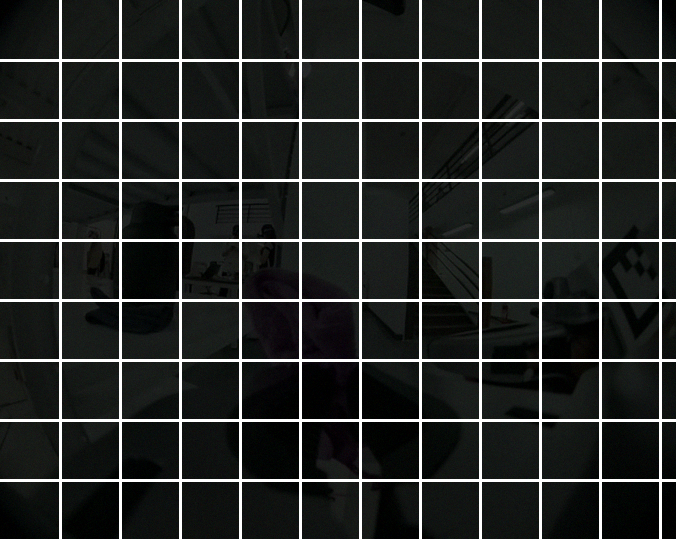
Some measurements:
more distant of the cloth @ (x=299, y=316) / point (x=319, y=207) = point (x=319, y=207)
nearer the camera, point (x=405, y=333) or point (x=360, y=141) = point (x=360, y=141)
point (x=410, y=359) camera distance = 5.9 feet
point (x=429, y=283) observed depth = 11.1 feet
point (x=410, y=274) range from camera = 8.1 feet
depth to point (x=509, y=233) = 9.4 feet
